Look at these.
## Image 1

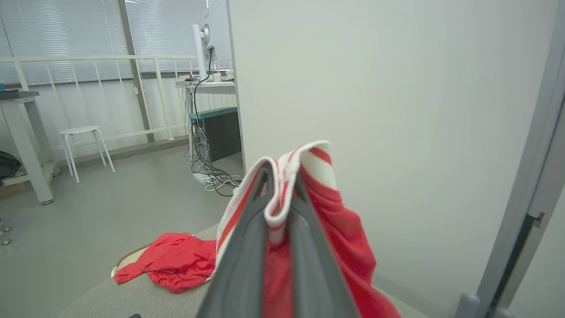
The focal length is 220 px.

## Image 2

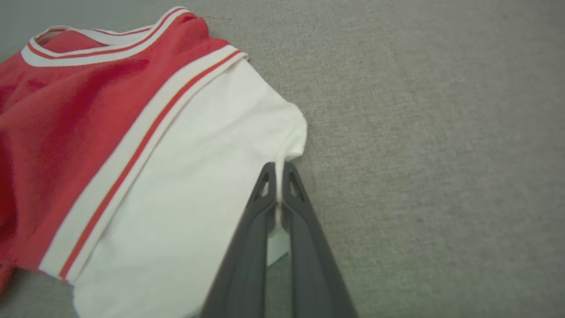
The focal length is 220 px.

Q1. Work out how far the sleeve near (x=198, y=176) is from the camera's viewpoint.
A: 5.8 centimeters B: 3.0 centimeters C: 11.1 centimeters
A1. C: 11.1 centimeters

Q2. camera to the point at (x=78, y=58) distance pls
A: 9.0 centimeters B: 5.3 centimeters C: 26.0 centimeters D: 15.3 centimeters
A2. D: 15.3 centimeters

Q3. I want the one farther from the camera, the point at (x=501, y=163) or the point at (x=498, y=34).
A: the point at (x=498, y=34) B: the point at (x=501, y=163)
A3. A: the point at (x=498, y=34)

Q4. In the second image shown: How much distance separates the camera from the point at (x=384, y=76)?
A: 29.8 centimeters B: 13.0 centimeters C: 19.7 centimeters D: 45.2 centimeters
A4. B: 13.0 centimeters

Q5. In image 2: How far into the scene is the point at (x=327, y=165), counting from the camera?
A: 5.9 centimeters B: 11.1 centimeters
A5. B: 11.1 centimeters

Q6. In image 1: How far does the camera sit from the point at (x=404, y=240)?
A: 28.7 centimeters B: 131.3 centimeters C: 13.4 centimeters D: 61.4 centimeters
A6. D: 61.4 centimeters

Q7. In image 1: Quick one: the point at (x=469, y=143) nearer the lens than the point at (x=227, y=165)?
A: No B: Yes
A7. B: Yes

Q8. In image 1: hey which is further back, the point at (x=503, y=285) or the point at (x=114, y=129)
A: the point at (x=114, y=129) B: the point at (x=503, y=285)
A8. A: the point at (x=114, y=129)

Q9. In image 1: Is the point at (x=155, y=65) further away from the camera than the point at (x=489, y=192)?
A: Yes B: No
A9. A: Yes

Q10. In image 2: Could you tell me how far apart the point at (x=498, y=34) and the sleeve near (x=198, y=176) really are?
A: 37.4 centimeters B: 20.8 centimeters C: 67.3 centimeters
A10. B: 20.8 centimeters

